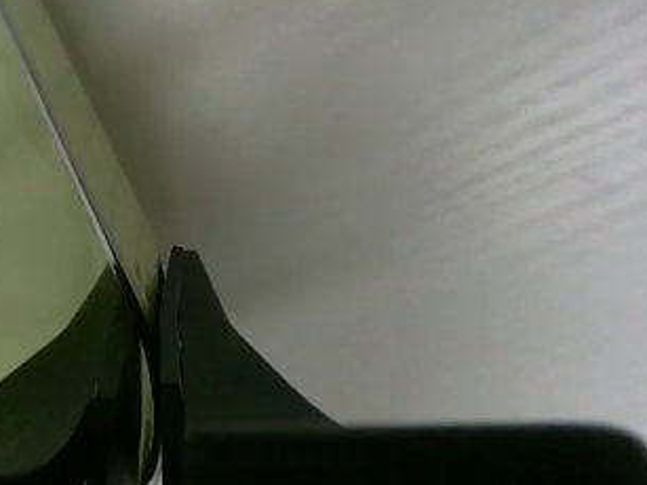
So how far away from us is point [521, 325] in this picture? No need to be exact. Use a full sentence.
The camera is separated from point [521, 325] by 164 mm.

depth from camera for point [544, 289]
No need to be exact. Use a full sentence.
The camera sees point [544, 289] at a depth of 160 mm.

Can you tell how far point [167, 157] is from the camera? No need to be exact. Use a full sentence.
By my estimate, point [167, 157] is 147 mm from the camera.

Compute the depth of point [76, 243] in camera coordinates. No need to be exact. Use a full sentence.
In this image, the depth of point [76, 243] is roughly 149 mm.

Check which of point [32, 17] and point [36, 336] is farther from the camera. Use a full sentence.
Depth comparison of point [32, 17] and point [36, 336]: the farther is point [36, 336].

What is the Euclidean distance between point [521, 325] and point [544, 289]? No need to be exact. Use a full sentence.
The Euclidean distance from point [521, 325] to point [544, 289] measures 9 mm.

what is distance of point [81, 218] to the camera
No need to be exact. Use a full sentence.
Point [81, 218] appears at a camera distance of 146 mm.

